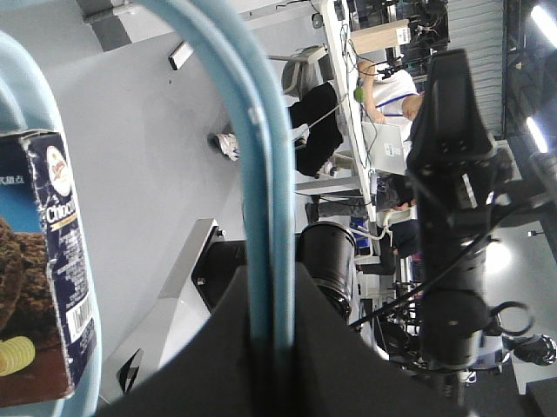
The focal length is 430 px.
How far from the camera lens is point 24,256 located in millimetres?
200

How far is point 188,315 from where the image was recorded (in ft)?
1.47

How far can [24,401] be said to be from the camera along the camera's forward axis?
0.716ft

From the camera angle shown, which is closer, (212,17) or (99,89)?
(212,17)

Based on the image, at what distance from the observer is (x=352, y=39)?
2.42m

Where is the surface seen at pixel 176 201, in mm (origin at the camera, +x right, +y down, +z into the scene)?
(-426, 59, 1993)

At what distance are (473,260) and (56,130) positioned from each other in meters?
0.35

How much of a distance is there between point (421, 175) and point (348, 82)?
5.844 ft

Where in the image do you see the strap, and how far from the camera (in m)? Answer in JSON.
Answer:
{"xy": [262, 174], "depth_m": 0.080}

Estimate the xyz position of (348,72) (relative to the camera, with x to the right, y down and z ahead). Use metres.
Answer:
(0.389, -0.568, 2.093)

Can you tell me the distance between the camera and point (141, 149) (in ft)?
5.87

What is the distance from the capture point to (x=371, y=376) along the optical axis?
6.8cm

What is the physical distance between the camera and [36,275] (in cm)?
20.4

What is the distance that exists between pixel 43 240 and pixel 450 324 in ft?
1.21

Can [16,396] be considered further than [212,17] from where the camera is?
Yes

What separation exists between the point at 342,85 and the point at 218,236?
1.58 metres

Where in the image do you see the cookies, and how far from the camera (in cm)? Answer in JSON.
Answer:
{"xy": [51, 287], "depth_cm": 21.0}

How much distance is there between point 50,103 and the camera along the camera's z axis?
23.4 centimetres

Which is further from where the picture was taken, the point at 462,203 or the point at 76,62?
the point at 76,62
